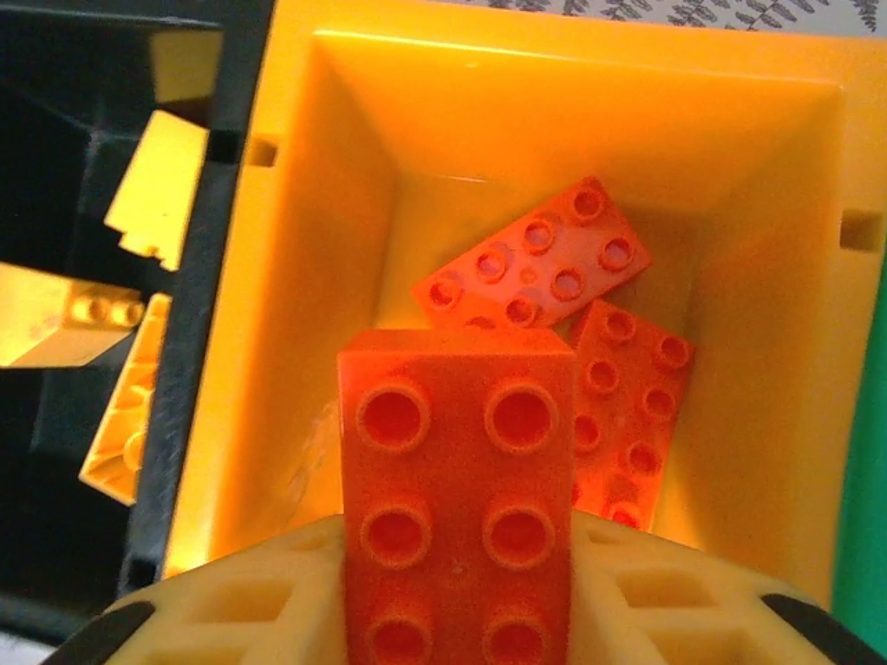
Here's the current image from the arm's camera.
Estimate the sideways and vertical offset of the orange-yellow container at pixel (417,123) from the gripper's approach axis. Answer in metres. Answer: 0.008 metres to the left / 0.062 metres up
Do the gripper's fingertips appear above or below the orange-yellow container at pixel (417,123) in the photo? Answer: below
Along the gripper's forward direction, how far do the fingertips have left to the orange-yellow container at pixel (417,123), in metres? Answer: 0.078 metres
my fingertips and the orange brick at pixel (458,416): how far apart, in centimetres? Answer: 3.3 centimetres
